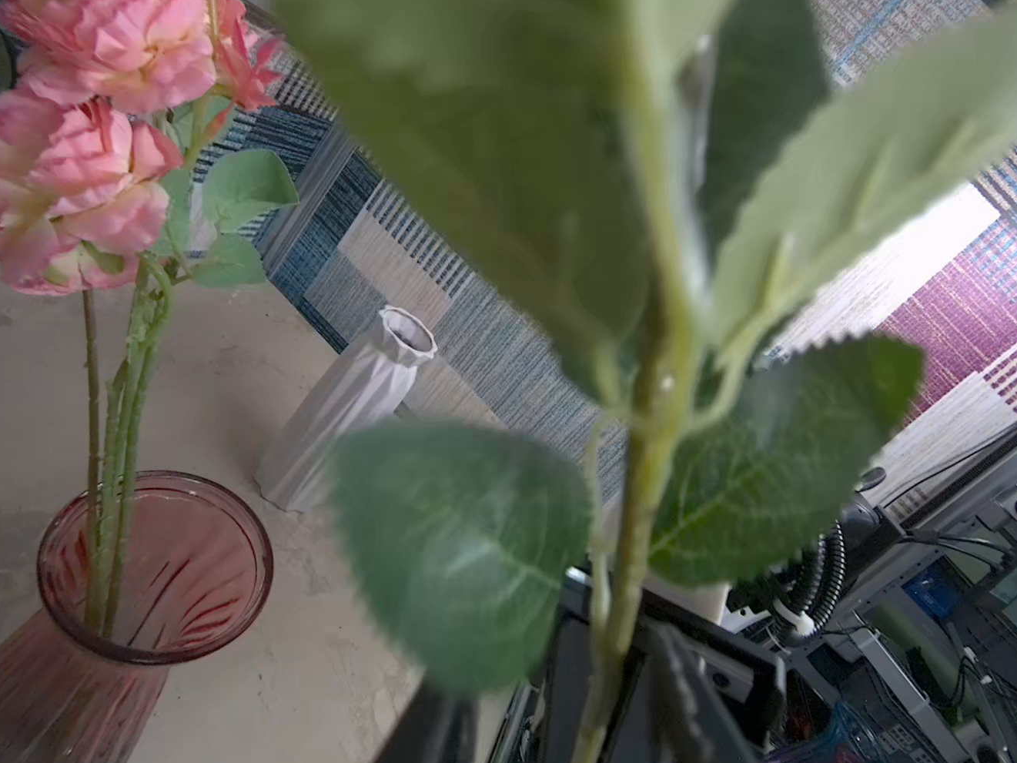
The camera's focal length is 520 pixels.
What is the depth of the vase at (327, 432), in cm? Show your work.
Physical span: about 25.0 cm
Opposite edges: (272, 503), (416, 319)
Span in the image = sqrt((416 - 272)^2 + (503 - 319)^2) = 234 px
Distance from the camera = focal length * physical span / span in the image = 520 * 25.0 / 234 = 55.6 cm
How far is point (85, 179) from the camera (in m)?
0.175
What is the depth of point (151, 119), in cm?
20.4
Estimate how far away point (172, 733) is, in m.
0.384
